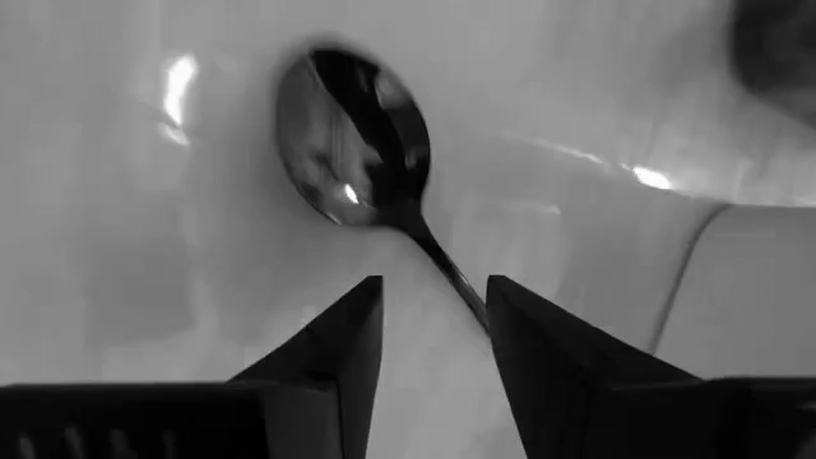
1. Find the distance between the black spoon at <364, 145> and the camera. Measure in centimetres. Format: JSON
{"result_cm": 12.2}
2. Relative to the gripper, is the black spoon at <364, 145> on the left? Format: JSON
{"result": true}
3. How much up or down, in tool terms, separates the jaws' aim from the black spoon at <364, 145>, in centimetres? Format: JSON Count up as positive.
{"up_cm": 3.6}
